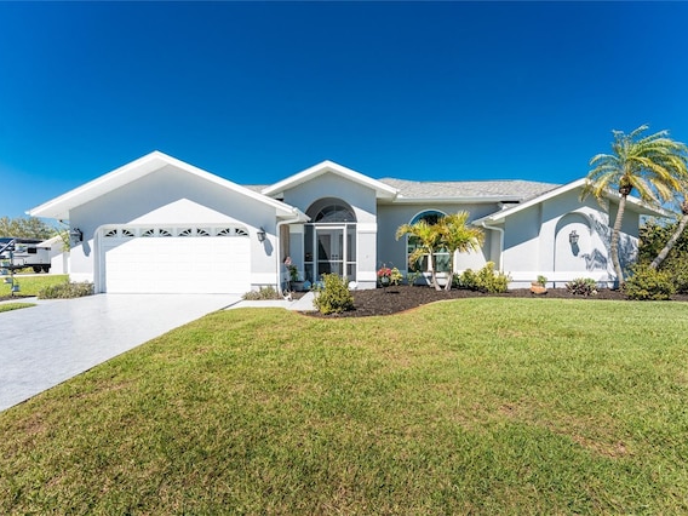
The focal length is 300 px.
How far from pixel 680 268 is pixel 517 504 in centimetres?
1562

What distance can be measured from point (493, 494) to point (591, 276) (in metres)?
15.3

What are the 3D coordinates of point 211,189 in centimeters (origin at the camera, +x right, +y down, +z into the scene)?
(-538, -277, 1209)

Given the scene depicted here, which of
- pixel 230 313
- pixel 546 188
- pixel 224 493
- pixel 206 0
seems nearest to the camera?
pixel 224 493

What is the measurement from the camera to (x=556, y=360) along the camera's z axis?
16.8 ft

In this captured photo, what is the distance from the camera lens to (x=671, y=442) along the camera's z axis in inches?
124

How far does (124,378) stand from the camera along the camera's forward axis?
14.9 feet

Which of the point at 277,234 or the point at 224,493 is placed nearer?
the point at 224,493

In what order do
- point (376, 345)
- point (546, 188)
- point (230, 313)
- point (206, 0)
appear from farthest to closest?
1. point (546, 188)
2. point (206, 0)
3. point (230, 313)
4. point (376, 345)

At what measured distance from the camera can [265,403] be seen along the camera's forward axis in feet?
12.5

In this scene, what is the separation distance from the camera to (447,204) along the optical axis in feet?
49.7

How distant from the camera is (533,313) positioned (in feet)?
26.7

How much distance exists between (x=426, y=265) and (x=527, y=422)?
12.2 meters

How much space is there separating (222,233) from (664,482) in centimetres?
1297

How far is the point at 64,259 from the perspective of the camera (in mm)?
24560

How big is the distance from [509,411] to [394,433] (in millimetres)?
1534

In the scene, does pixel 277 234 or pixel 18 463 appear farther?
pixel 277 234

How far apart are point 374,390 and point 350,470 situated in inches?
58.6

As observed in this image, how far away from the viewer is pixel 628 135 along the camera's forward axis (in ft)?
39.2

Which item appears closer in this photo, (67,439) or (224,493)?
(224,493)

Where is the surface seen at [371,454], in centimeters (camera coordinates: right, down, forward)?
(26, 192, 292)

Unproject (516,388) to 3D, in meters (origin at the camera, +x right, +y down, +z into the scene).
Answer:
(2.41, 1.82, 4.21)

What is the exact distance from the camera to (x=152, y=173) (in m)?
12.1
